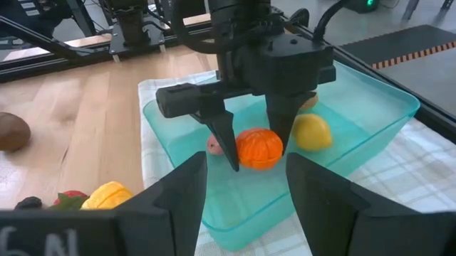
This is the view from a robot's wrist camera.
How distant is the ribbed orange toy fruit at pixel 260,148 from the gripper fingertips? Approx. 0.128 m.
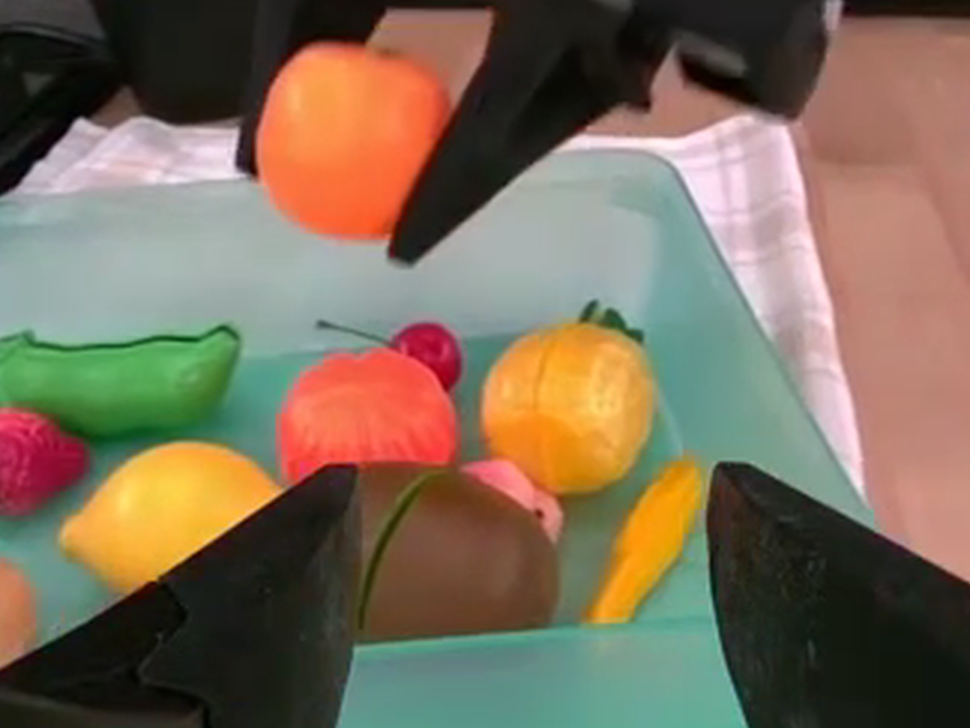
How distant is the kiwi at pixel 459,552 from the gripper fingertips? Approx. 0.112 m.
